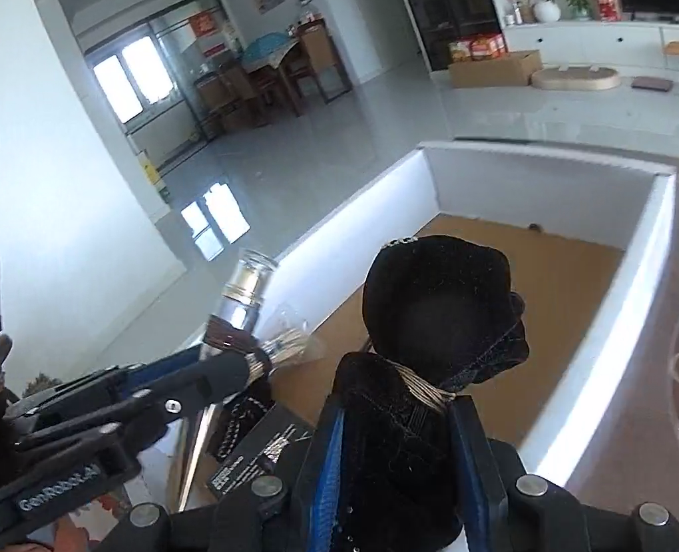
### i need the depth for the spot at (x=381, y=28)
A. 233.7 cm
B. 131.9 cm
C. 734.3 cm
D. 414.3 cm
D. 414.3 cm

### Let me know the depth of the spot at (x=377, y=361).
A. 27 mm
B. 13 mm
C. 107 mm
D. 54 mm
C. 107 mm

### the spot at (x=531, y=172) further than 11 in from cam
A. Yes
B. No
A. Yes

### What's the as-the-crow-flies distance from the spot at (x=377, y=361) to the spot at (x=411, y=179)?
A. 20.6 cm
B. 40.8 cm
B. 40.8 cm

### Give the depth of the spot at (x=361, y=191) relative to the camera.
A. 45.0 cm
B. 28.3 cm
A. 45.0 cm

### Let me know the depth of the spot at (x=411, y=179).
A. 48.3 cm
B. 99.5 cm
A. 48.3 cm

